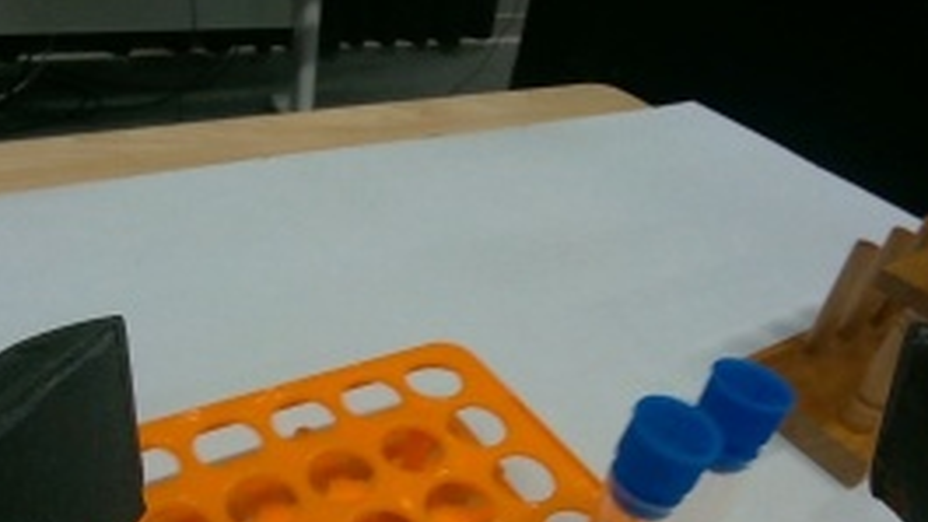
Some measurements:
Query: Ignore everything else; how wide is the blue cap seen at (667, 450) in meters?
Result: 0.015
Query: I'd like the distance from the camera to the blue cap seen at (667, 450). Measure in meters.
Result: 0.131
Query: The blue cap seen at (667, 450): how long in meters?
Result: 0.023
